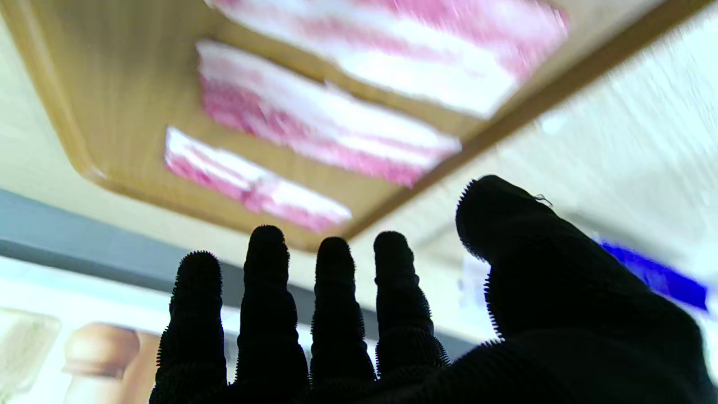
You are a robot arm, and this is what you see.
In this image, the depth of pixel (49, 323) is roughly 35.0cm.
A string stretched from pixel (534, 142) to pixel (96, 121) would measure 33.0cm.
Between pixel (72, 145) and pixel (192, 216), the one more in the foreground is pixel (72, 145).
